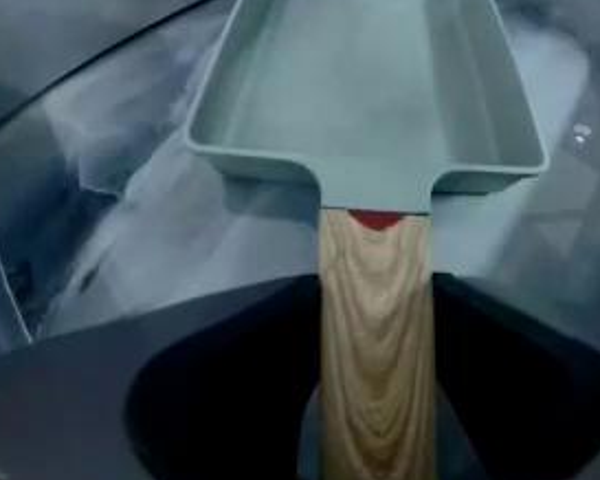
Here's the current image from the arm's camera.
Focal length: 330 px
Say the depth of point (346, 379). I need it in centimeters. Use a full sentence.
The estimated depth of point (346, 379) from the camera is 9.9 centimeters.
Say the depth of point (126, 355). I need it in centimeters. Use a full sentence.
The estimated depth of point (126, 355) from the camera is 14.8 centimeters.
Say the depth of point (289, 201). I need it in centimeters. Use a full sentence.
The estimated depth of point (289, 201) from the camera is 16.4 centimeters.
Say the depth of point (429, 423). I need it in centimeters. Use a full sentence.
The estimated depth of point (429, 423) from the camera is 9.5 centimeters.
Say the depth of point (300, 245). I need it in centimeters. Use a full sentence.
The estimated depth of point (300, 245) from the camera is 15.8 centimeters.
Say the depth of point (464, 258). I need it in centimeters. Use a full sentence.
The estimated depth of point (464, 258) from the camera is 15.0 centimeters.
